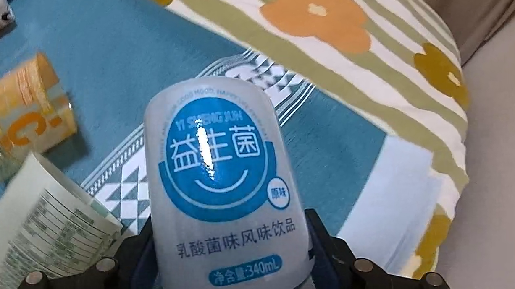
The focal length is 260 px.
Width of the blue smiley label near (218, 168) greater than 2 centimeters? True or false?
=> True.
What depth does the camera see the blue smiley label near (218, 168) at?
=> 7.5 centimeters.
